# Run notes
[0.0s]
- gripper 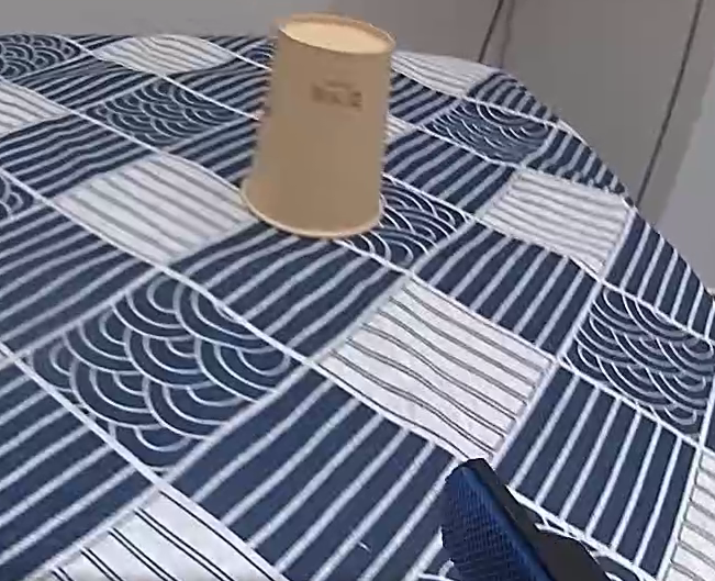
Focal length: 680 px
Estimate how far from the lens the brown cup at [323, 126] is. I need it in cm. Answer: 28.0cm.
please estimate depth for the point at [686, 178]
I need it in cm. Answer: 66.6cm.
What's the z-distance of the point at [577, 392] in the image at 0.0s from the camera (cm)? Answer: 26.1cm.
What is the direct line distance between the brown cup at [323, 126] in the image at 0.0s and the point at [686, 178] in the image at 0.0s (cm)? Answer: 54.2cm.
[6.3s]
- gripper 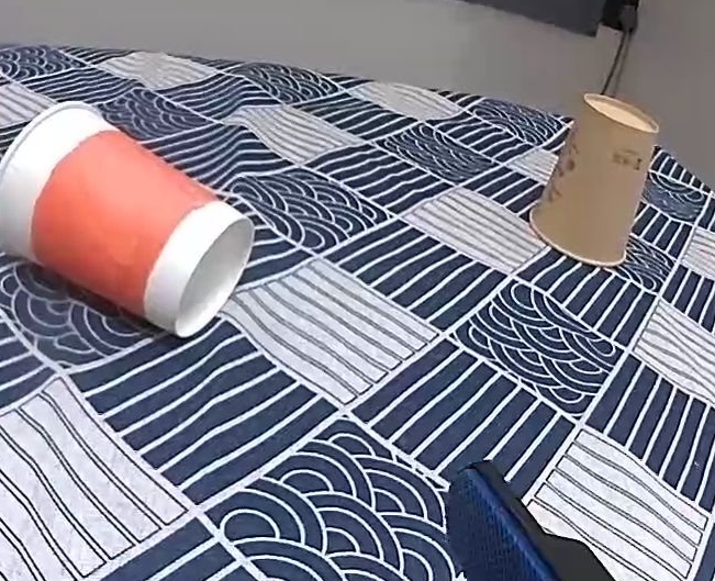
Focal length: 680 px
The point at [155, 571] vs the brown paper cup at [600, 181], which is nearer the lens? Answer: The point at [155, 571].
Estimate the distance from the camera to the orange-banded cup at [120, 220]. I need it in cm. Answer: 23.4cm.
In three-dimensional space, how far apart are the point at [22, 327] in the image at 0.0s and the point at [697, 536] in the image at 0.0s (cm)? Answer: 26.4cm.
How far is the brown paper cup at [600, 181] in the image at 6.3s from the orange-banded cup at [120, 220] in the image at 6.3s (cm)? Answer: 27.5cm.
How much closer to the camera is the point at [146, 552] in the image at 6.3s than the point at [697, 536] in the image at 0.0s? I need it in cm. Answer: 3.3cm.
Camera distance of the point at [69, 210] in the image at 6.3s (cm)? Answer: 23.4cm.
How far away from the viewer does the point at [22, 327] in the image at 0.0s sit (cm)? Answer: 22.6cm.
